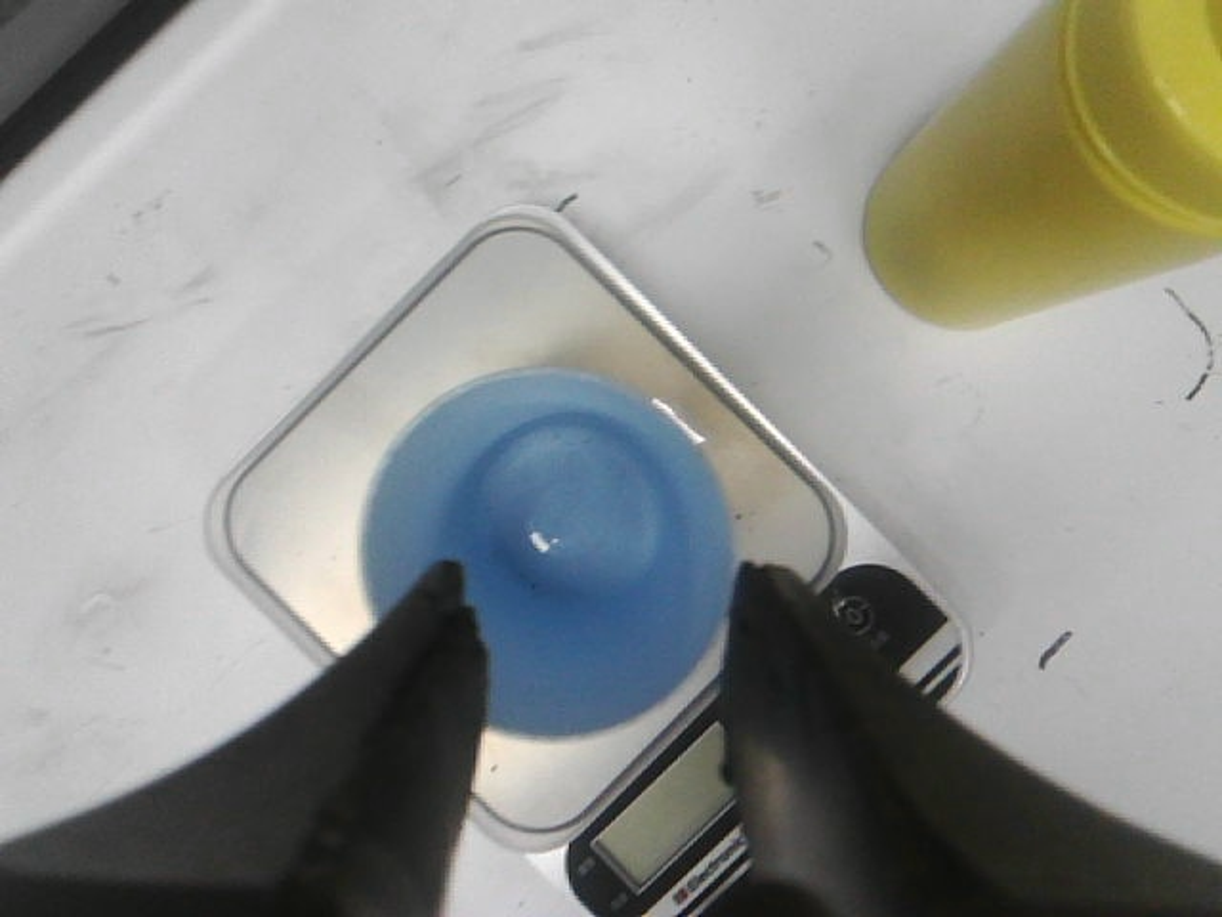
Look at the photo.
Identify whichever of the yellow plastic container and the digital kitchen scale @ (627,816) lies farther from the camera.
digital kitchen scale
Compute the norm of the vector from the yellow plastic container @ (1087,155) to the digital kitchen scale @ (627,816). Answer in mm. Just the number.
214
